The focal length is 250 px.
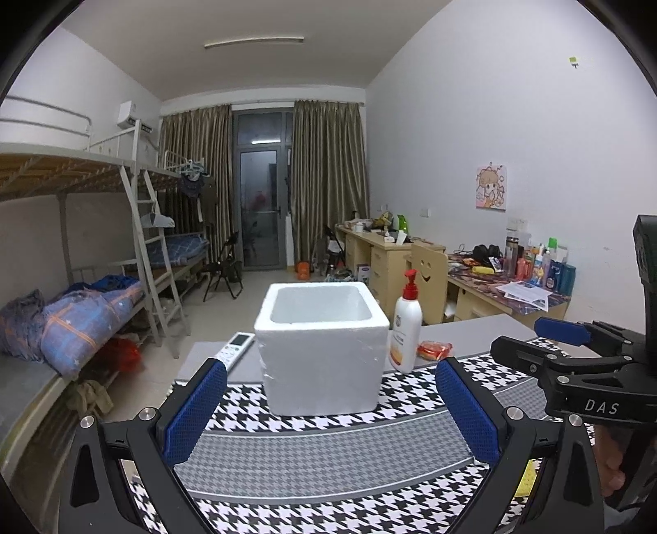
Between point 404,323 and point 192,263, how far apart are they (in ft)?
9.89

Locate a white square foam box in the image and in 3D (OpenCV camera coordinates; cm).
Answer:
[320,344], at (-1.3, 7.5, 31.7)

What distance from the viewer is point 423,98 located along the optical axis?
74.71 inches

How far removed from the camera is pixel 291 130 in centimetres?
345.6

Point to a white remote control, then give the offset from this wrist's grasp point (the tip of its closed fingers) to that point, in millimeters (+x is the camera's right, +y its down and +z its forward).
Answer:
(234,349), offset (-207, 102, 375)

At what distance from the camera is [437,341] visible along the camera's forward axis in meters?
0.57

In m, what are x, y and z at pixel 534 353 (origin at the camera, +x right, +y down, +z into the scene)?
(0.119, 0.039, 0.108)

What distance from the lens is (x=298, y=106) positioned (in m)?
3.18

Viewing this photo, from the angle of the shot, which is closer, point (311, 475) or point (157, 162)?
point (311, 475)

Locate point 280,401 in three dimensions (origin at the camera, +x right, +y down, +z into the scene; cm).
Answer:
(-7.4, 17.2, 34.5)

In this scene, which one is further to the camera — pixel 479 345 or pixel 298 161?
pixel 298 161

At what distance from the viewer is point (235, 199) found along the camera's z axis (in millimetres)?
3589

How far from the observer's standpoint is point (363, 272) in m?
2.79

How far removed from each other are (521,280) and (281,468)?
1.36 metres

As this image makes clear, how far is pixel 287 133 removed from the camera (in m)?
3.47

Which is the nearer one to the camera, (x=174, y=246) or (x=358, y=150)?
(x=174, y=246)

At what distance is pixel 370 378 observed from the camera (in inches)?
13.49

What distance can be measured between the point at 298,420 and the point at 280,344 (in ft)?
0.47

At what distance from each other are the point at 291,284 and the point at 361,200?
3660 millimetres
